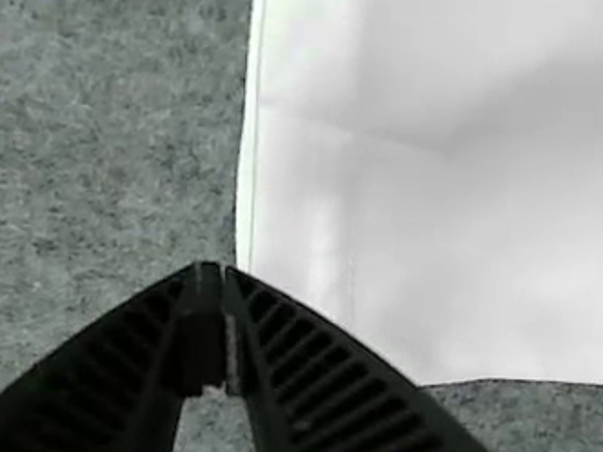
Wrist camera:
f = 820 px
- How far away from the viewer does the hem at pixel (260,91) sit?
- 0.158 metres
- Camera-to-spot at (393,407) range?
- 0.099 metres
- What distance separates the spot at (280,100) from the camera?
- 0.159 metres
- I need to know which of the spot at (15,11) and the spot at (311,264) is farther from the camera.
- The spot at (311,264)
- What distance is the spot at (576,147) from the camera at?
- 0.168 metres
- Judge whether the spot at (276,175) lies more than 0.073 metres away from the camera.
- Yes
- How far does the camera sit from the spot at (244,98)?
- 0.159 metres
